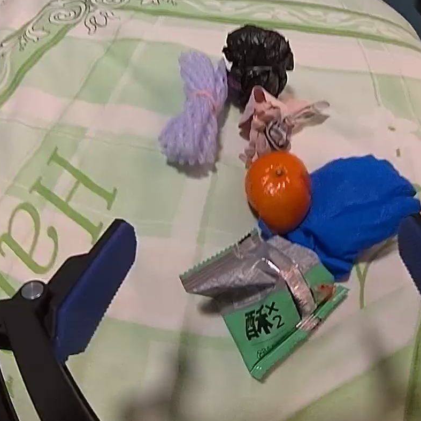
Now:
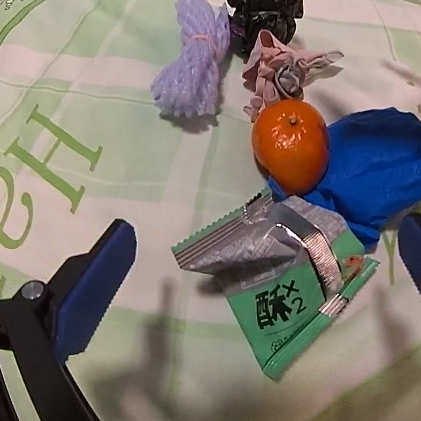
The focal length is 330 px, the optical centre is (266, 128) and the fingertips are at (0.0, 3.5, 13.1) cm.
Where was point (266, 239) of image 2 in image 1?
[253, 270]
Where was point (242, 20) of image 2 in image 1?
[238, 74]
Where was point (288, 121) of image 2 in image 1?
[275, 172]
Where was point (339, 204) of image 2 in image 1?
[318, 241]
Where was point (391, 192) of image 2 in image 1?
[361, 232]
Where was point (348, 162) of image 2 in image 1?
[327, 205]
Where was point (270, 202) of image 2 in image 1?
[258, 240]
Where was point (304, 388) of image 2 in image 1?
[285, 389]
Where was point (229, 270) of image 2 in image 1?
[224, 294]
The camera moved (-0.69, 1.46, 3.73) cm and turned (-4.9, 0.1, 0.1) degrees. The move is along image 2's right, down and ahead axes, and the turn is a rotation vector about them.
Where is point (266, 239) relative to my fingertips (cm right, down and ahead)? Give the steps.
In image 1: (253, 270)
Lens distortion: too large to triangulate
Estimated depth ≈ 12.6 cm
Right of the camera ≈ 0.0 cm
Down from the camera ≈ 4.4 cm
From the fingertips = (right, down, depth) - fingertips = (0.0, 4.4, 12.6) - (0.0, 3.5, 13.1) = (0.0, 0.9, -0.5) cm
Would the fingertips close on that exact spot? yes
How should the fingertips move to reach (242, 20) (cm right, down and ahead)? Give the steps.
In image 1: (238, 74)
Lens distortion: too large to triangulate
Estimated depth ≈ 27.6 cm
Right of the camera ≈ -2.1 cm
Down from the camera ≈ -9.4 cm
From the fingertips = (right, down, depth) - fingertips = (-2.1, -9.4, 27.6) - (0.0, 3.5, 13.1) = (-2.1, -12.9, 14.5) cm
Would the fingertips close on that exact spot? no
